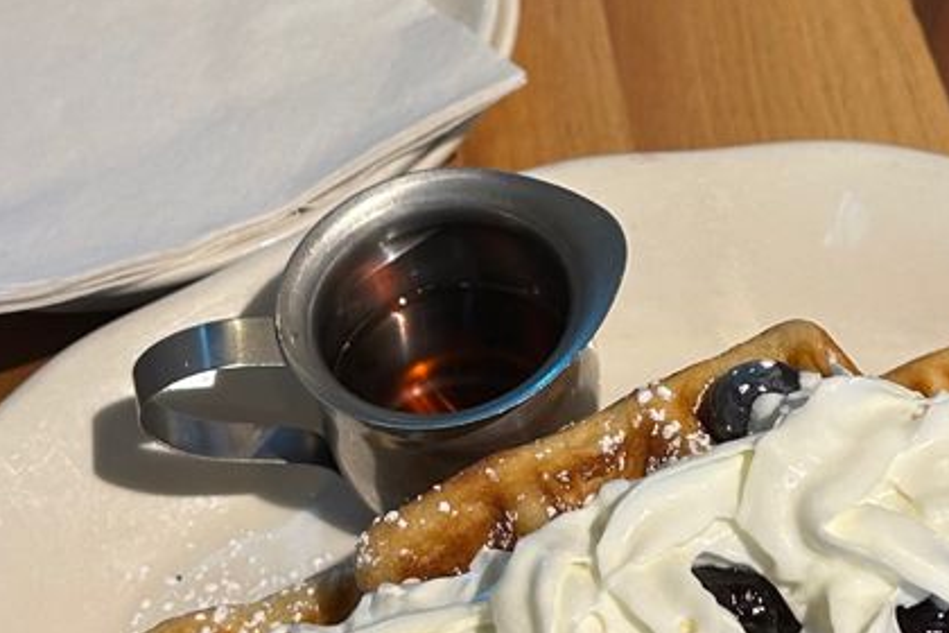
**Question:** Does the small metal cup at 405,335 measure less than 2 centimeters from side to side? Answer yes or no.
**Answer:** No.

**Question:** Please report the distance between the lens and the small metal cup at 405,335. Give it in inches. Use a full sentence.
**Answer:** The small metal cup at 405,335 sits 18.8 inches from the camera.

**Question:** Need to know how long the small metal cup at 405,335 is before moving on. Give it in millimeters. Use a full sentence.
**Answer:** The real-world length of the small metal cup at 405,335 comes to approximately 94 millimeters.

